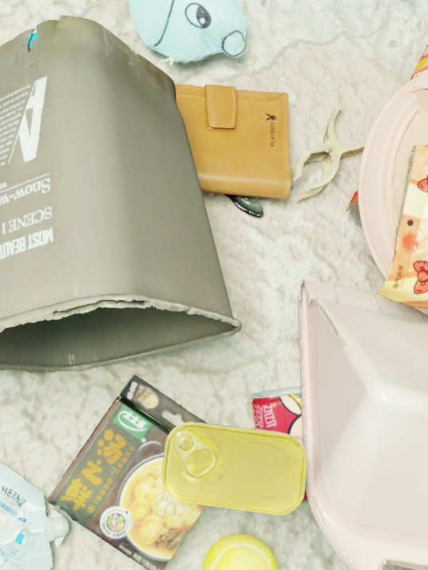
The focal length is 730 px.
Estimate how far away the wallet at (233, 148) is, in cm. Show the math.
Edges: (177, 108), (288, 108)
Real span ≈ 10.1 cm
Span in the image = 288 − 177 = 111 px
Depth = focal length × real span / span in the image = 730 × 10.1 / 111 = 66.4 cm
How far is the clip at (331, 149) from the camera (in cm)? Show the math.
Edges: (339, 109), (297, 201)
Real span ≈ 9.5 cm
Span in the image = √((339 − 297)² + (201 − 109)²) = 101 px
Depth = focal length × real span / span in the image = 730 × 9.5 / 101 = 68.7 cm
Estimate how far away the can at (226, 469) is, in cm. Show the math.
Edges: (163, 459), (306, 477)
Real span ≈ 11.0 cm
Span in the image = √((306 − 163)² + (477 − 459)²) = 144 px
Depth = focal length × real span / span in the image = 730 × 11.0 / 144 = 55.8 cm
